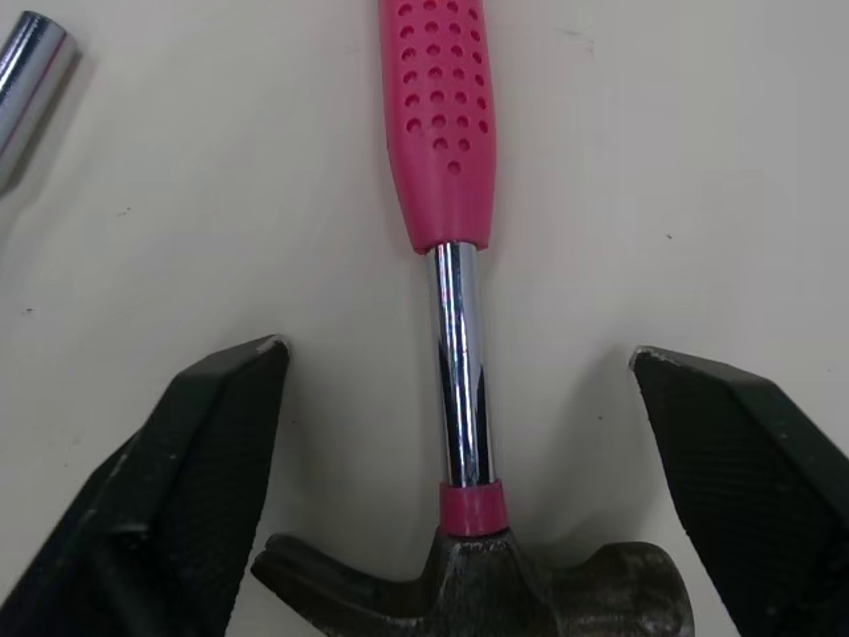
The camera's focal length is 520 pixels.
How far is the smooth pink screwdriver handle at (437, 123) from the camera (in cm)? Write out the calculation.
Real size ≈ 1.9 cm
Edges: (387, 127), (493, 120)
Apparent size = √((493 − 387)² + (127 − 120)²) = 106 px
Distance from the camera = focal length × real size / apparent size = 520 × 1.9 / 106 = 9.3 cm
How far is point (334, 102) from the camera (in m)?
0.10
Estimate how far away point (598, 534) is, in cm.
10.0
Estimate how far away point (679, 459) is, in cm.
8.4
